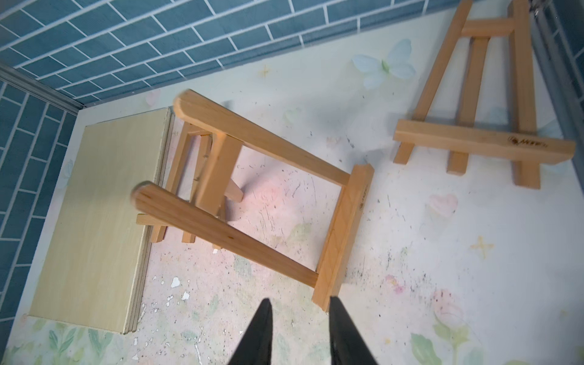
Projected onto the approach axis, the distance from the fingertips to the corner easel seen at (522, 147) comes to 7.3 in.
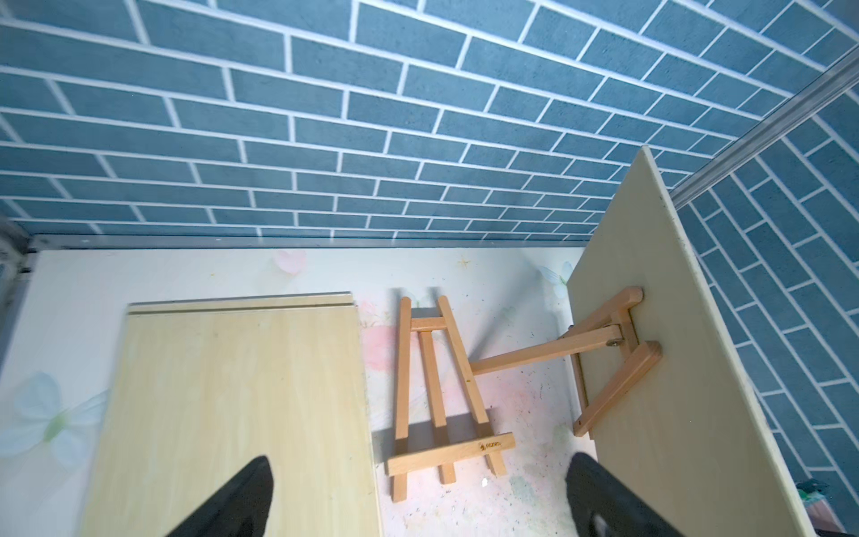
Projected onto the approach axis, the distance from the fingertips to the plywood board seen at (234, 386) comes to 9.6 in.
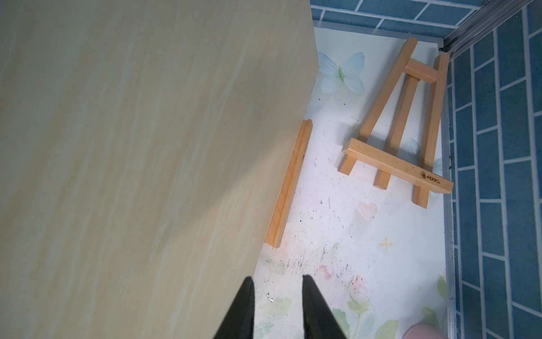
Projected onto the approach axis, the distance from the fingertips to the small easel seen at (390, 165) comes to 9.4 in.
